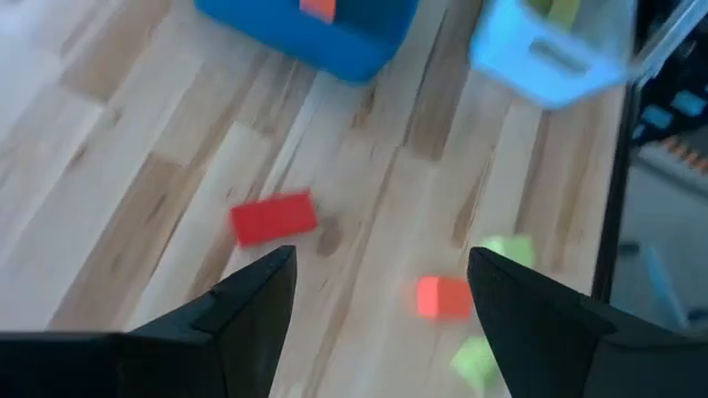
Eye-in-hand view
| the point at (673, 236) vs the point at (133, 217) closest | the point at (133, 217) |
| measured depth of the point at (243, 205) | 10.4 in |
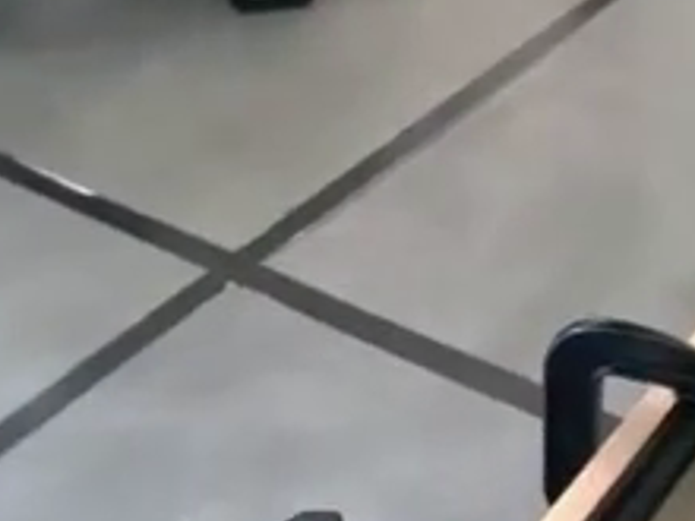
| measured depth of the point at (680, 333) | 71.7 in |
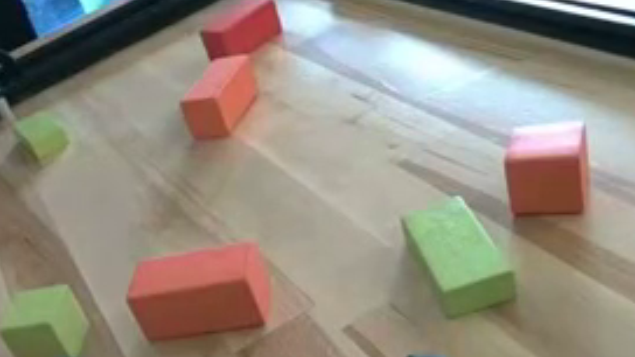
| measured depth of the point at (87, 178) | 20.9 in |
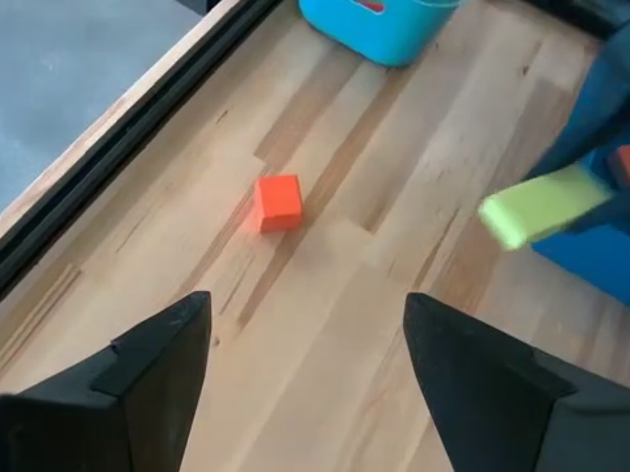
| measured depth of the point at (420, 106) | 14.9 in |
